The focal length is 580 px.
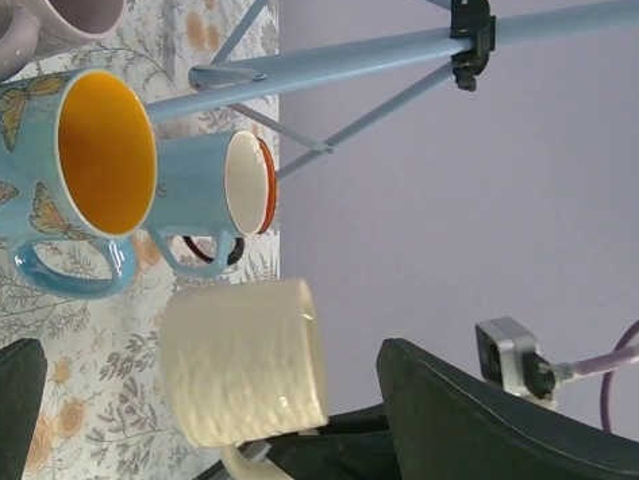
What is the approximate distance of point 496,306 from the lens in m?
0.818

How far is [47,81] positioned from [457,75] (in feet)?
1.032

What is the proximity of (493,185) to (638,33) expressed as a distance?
0.230 meters

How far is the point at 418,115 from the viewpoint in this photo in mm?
836

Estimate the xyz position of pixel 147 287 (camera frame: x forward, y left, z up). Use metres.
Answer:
(0.510, 0.156, -0.043)

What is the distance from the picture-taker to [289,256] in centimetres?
89.6

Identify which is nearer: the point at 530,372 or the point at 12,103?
the point at 12,103

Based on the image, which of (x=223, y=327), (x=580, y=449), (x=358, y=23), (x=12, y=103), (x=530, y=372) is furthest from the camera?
(x=358, y=23)

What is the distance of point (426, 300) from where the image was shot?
84.3 cm

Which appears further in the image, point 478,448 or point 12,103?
point 12,103

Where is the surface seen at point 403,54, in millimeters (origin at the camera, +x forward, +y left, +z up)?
(450, -59, 136)

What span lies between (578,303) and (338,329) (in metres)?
0.315

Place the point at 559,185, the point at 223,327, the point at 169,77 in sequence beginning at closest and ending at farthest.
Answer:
the point at 223,327, the point at 169,77, the point at 559,185

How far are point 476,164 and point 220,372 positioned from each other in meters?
0.594

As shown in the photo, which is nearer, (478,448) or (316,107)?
(478,448)

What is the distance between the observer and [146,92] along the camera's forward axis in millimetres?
516

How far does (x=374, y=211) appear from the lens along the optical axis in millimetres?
858

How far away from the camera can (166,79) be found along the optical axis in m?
0.549

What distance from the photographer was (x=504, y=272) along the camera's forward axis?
2.668 feet

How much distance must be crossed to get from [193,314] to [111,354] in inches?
7.10

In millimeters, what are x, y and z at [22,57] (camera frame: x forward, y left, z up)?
(276, 149, 93)

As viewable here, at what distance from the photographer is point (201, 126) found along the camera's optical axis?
614 millimetres

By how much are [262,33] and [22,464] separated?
74.2 centimetres
